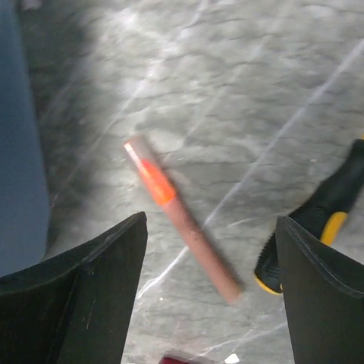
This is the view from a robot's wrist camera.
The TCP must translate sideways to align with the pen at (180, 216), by 19mm left.
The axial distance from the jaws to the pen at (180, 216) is 24mm.
